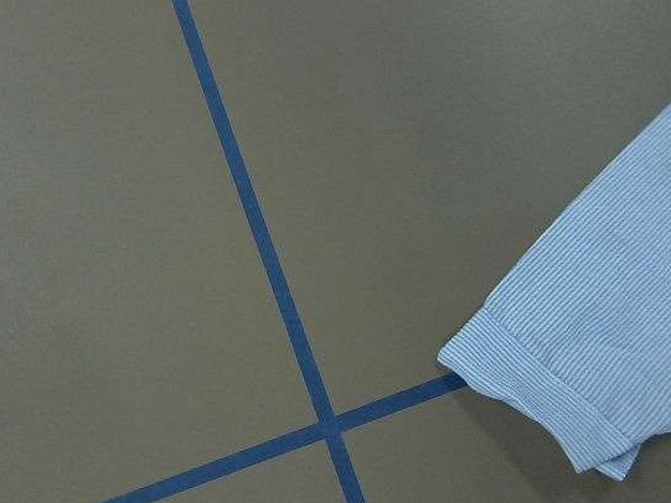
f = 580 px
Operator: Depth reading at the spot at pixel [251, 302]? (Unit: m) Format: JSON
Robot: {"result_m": 0.358}
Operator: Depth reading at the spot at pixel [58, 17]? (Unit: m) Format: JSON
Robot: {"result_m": 0.411}
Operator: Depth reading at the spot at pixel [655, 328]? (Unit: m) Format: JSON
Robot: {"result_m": 0.342}
